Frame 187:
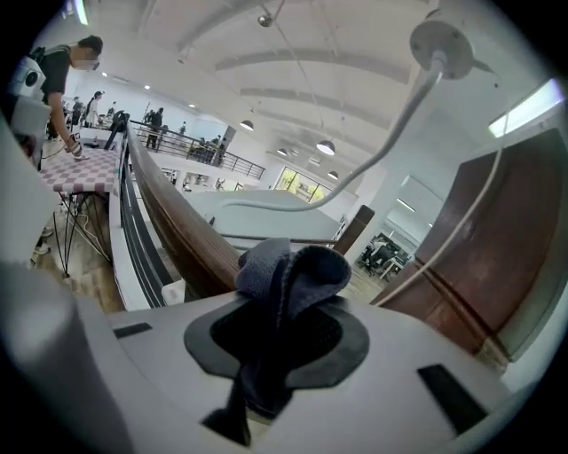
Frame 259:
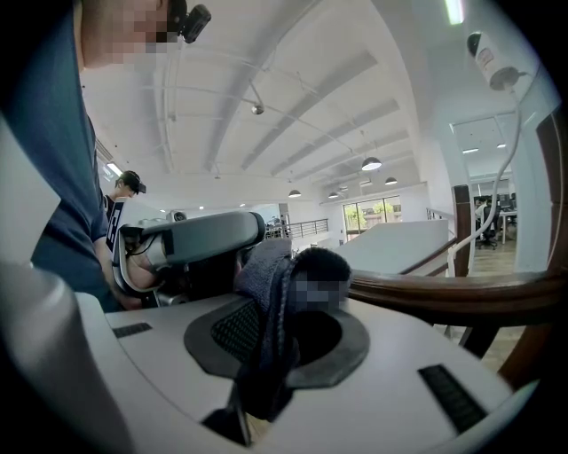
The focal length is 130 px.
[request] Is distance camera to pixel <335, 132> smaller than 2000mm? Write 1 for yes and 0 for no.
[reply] 0
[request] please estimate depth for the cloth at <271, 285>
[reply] About 84mm.
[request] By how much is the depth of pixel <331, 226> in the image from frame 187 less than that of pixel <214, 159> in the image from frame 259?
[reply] 2167mm.
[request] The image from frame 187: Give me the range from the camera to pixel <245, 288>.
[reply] About 88mm.
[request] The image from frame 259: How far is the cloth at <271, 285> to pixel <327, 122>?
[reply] About 4090mm.
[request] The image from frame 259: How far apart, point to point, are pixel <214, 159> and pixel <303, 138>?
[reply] About 2772mm.
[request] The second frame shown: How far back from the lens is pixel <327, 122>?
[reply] About 2918mm.
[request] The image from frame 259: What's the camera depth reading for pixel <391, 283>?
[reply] About 205mm.
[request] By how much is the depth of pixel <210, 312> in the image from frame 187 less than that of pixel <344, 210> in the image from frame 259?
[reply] 6500mm.
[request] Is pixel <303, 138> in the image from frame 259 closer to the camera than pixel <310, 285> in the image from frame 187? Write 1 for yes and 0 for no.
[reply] 0
